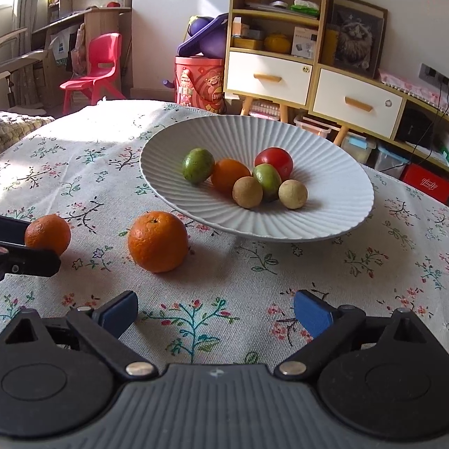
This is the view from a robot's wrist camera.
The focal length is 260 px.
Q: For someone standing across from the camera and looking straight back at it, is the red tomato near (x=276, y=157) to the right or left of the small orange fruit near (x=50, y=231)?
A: left
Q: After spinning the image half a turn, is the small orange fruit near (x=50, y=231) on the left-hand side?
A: no
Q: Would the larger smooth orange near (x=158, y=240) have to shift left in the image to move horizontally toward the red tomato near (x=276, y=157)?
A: no
